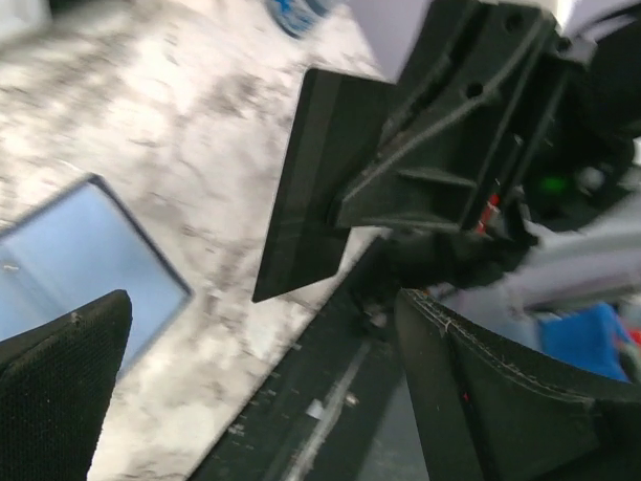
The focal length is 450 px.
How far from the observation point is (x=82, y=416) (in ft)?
0.349

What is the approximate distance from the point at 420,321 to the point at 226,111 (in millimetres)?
323

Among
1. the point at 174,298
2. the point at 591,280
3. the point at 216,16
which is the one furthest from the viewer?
the point at 591,280

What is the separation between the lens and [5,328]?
21.4 centimetres

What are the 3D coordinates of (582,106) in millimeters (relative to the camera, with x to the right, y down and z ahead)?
(127, -65, 230)

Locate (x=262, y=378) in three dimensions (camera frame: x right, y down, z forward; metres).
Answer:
(-0.045, 0.105, 0.341)

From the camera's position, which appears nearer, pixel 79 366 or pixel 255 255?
pixel 79 366

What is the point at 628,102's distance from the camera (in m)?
0.215

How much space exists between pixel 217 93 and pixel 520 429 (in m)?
0.380

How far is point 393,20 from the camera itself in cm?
67.9

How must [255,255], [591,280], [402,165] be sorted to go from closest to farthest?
[402,165], [255,255], [591,280]

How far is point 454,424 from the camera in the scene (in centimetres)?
10.3

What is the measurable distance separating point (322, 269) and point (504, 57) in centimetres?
11.7

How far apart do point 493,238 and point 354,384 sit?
7.37 inches

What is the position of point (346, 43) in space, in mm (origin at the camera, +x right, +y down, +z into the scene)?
(34, -272, 630)

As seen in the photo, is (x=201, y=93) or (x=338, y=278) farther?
(x=338, y=278)

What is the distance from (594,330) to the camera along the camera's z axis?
2.650ft

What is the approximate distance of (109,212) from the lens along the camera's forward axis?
11.06 inches

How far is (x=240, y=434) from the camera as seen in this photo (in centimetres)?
31.1

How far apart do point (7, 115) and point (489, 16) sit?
0.262 m

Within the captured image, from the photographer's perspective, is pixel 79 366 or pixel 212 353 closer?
pixel 79 366

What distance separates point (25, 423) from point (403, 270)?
44.9 centimetres

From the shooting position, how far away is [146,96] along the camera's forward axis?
333 mm
